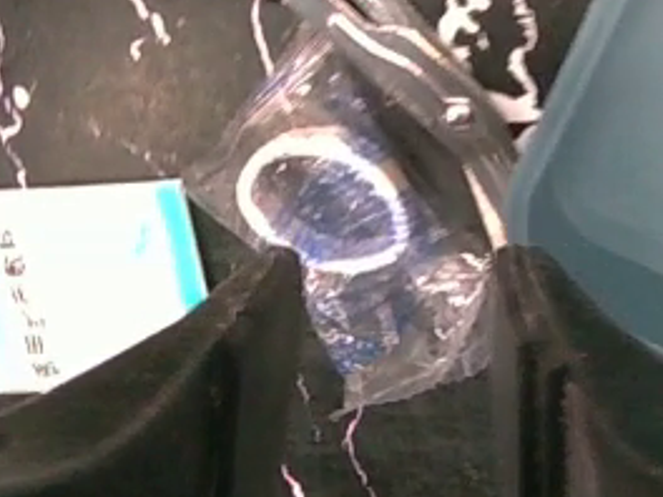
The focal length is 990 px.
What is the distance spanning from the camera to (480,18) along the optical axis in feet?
0.645

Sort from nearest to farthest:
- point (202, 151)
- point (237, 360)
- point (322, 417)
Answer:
1. point (237, 360)
2. point (202, 151)
3. point (322, 417)

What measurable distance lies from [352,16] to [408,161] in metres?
0.033

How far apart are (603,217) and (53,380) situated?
152 mm

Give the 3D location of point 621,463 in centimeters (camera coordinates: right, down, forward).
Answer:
(1.9, 1.4, 6.4)

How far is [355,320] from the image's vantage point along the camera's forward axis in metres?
0.236

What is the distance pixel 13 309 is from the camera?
0.875 feet

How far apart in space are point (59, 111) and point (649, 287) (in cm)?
14.2

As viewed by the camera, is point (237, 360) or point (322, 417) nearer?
point (237, 360)

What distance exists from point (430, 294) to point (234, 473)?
0.115m

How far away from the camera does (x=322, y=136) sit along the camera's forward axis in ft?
0.681

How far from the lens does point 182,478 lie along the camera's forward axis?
85mm

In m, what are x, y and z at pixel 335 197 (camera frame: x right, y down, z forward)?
(0.001, -0.011, 0.208)

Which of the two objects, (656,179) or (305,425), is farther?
(305,425)

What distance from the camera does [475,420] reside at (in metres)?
0.240

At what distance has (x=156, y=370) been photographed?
0.317 ft

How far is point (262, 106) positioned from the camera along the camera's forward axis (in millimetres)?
218

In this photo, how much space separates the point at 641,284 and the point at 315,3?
90 mm

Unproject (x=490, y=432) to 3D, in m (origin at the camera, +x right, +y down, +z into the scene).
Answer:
(0.039, 0.044, 0.240)

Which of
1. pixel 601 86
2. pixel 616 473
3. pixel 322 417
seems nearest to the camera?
pixel 616 473

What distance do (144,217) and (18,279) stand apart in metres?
0.042

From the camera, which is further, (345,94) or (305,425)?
(305,425)

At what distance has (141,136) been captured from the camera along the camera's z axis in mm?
236
